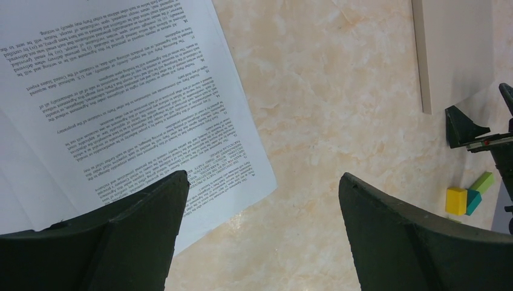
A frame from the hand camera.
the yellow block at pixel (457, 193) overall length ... 5.5cm
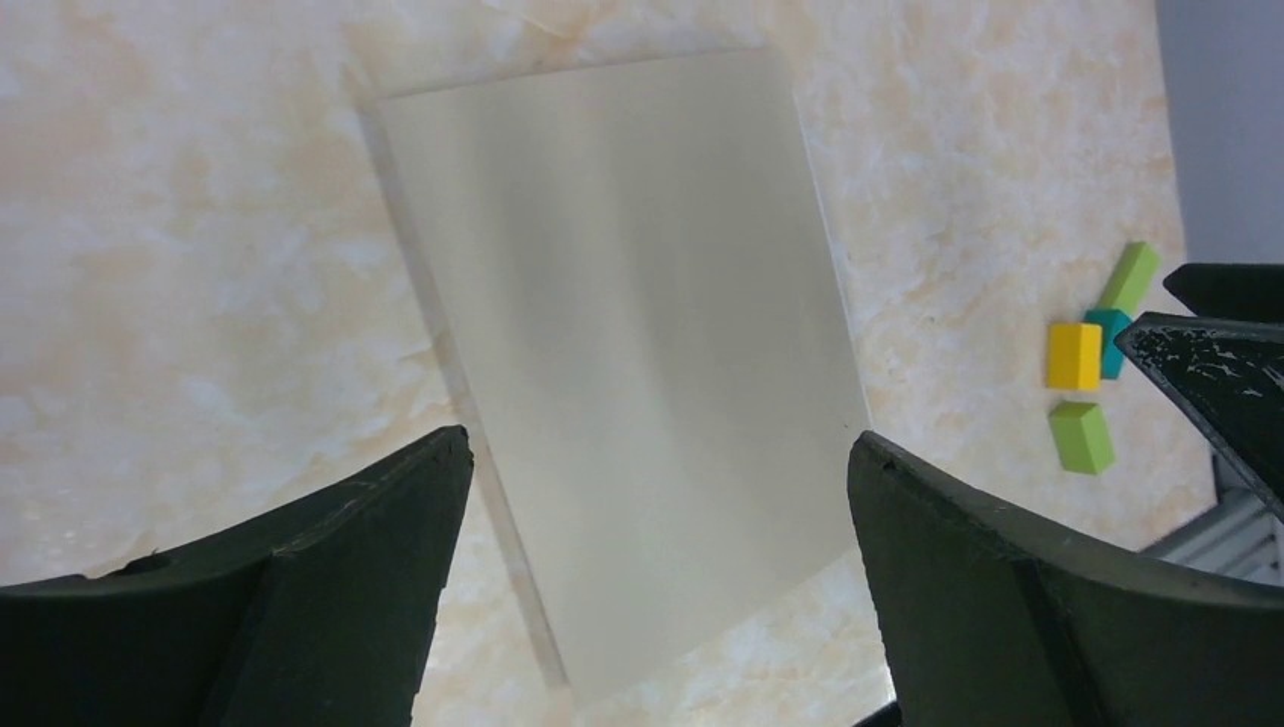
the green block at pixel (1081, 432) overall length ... 5.6cm
